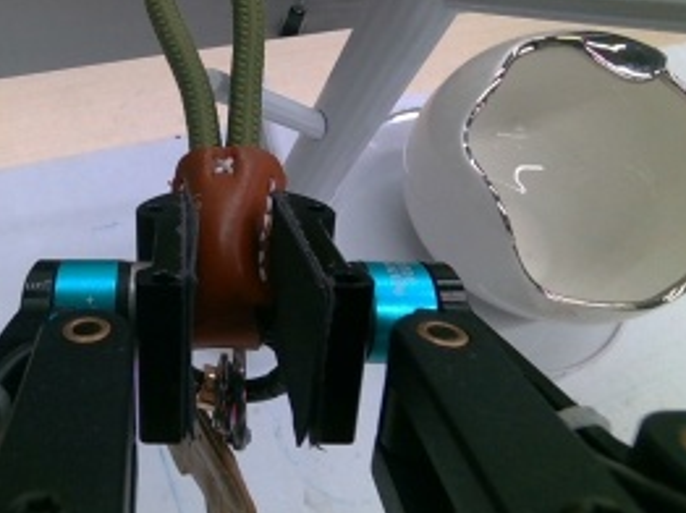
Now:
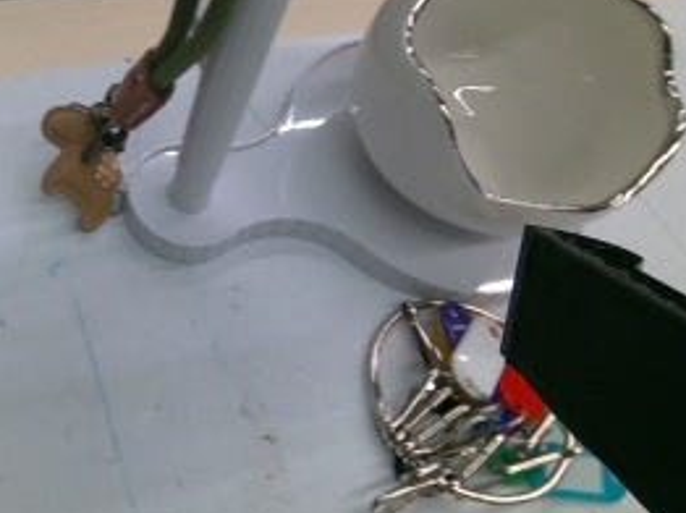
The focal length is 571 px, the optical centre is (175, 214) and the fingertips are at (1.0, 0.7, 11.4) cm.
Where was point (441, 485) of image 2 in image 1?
out of view
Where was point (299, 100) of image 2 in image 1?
[349, 174]
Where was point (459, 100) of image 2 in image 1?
[511, 177]
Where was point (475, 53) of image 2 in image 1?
[524, 134]
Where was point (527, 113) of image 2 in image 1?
[576, 192]
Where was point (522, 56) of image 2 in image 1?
[570, 135]
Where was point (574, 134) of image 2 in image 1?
[623, 215]
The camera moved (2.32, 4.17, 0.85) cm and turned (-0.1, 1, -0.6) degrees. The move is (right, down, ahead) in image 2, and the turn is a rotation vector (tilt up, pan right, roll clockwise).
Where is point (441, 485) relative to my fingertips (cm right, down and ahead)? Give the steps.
Same point in image 1: out of view, so can't triangulate
Estimated depth: about 22.4 cm
Right of the camera: about 10.5 cm
Down from the camera: about 10.8 cm
From the fingertips = (right, down, depth) - fingertips = (10.5, 10.8, 22.4) - (1.0, 0.7, 11.4) = (9.5, 10.1, 11.0) cm
Between the fingers? no
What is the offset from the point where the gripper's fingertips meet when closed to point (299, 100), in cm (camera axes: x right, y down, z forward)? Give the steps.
Same point in image 1: (349, 174)
Lens distortion: small
With the camera's turn undone = (349, 174) rotated by (0.1, -1, 0.6) degrees = (339, 175)
Parallax in y = 175 - 100 = 75 px
Pixels from centre = 175 - 214 = -39 px
Depth = (focal length * move down - pixels from centre * move ahead) / parallax = (571 * 4.17 - (-39) * 0.85) / 75 = (2381.07 - (-33.15)) / 75 = 2414.22 / 75 = 32.2 cm
Right of the camera = (x - centre x) * depth / focal length = (299 - 175) * 32.2 / 571 = 7.0 cm
Down from the camera = (y - centre y) * depth / focal length = (100 - 214) * 32.2 / 571 = -6.4 cm
From the fingertips = (right, down, depth) - fingertips = (7.0, -6.4, 32.2) - (1.0, 0.7, 11.4) = (6.0, -7.1, 20.8) cm
Between the fingers? no
